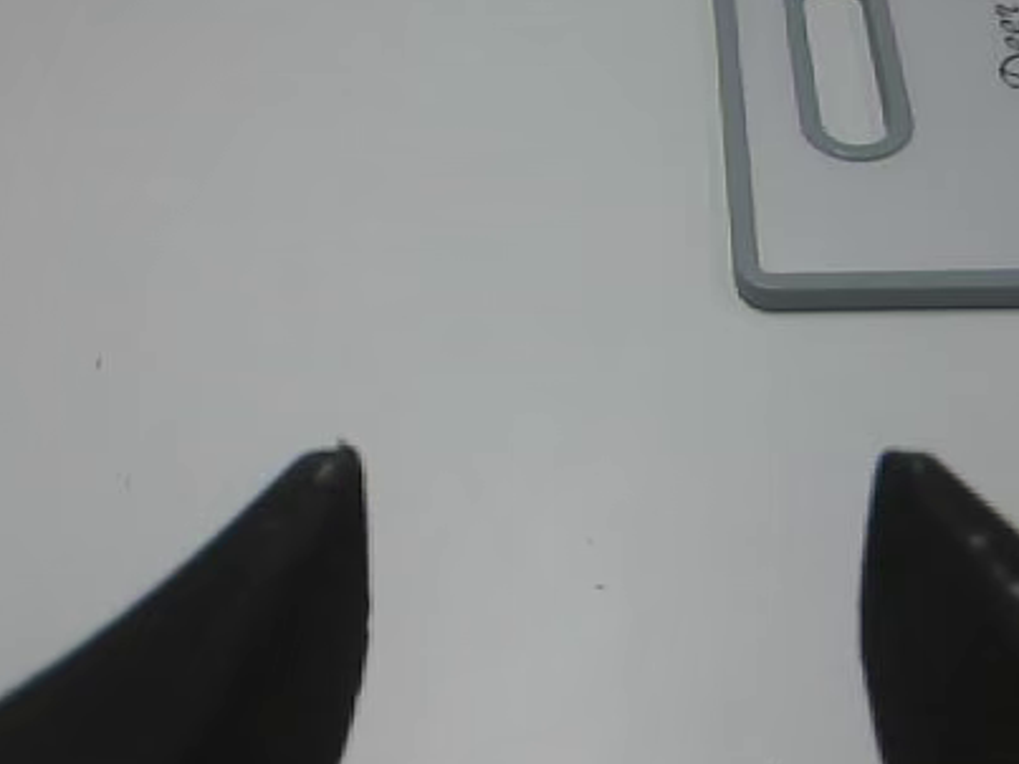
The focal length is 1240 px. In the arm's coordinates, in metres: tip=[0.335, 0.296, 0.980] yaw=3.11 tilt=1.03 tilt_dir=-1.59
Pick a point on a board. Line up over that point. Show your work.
Board: pixel (726, 102)
Where the gripper would land: below the picture
Offset right in the picture ≈ 0.042 m
Offset up in the picture ≈ 0.270 m
Picture right, in the arm's axes = (cos(yaw), sin(yaw)) = (cos(3.11), sin(3.11)) = (-1.000, 0.032)
Picture up, in the arm's axes = (-sin(yaw), cos(yaw)) = (-0.032, -1.000)
Move = offset right × picture right + offset up × picture up = 0.042 × (-1.000, 0.032) + 0.270 × (-0.032, -1.000) = (-0.051, -0.269) m
New position = tip + move = (0.335, 0.296) + (-0.051, -0.269) = (0.284, 0.027) m
Distance to move = √((-0.051)² + (-0.269)²) = 0.274 m
Lined up before the move (within 0.02 m)? 0.274 ≥ 0.02, so no
